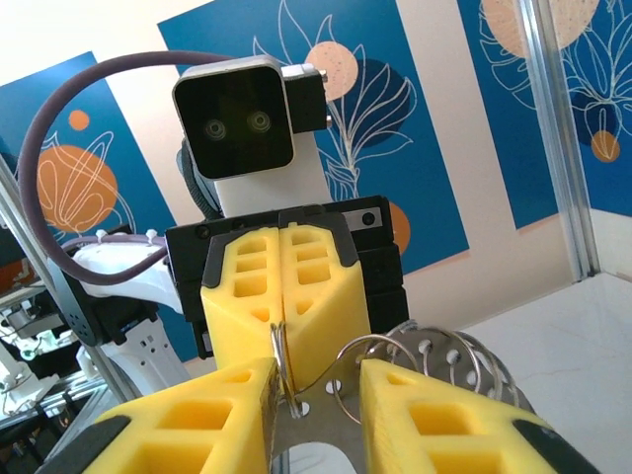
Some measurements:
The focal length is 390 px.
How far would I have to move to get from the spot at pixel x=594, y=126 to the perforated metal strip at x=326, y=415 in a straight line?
Approximately 82.7 cm

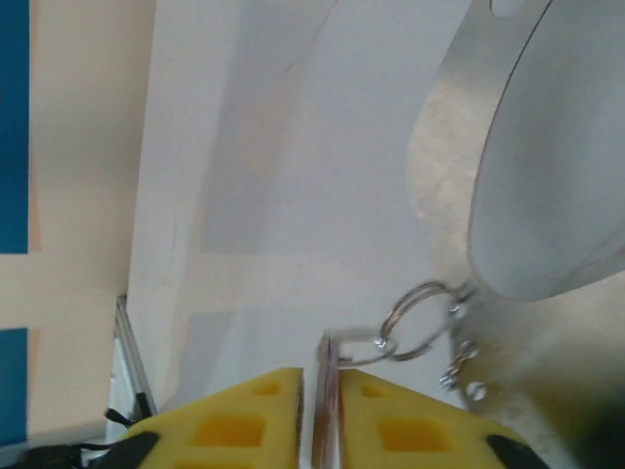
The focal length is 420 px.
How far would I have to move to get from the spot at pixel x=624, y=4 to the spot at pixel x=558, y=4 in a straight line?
Approximately 1.6 cm

